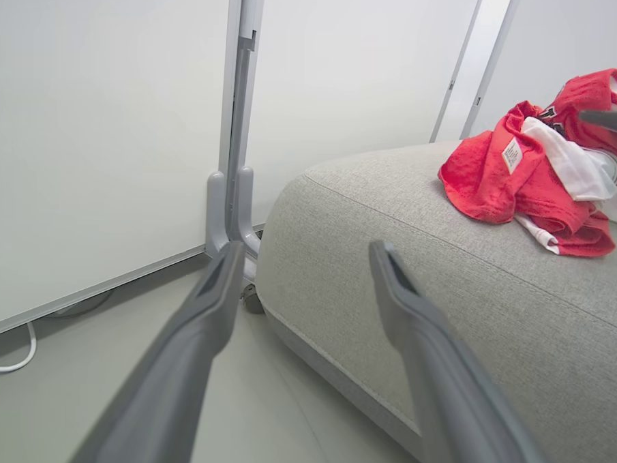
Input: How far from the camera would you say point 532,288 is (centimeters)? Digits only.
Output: 28.9
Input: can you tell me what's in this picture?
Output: a gripper's two fingers are open in front of a rounded grey upholstered seat with a crumpled red and white cloth on it, with white panels behind and a pale cable on the floor to the left.
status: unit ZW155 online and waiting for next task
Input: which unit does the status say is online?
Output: ZW155
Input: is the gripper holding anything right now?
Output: no, nothing between the fingers
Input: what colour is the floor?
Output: the floor is grey.
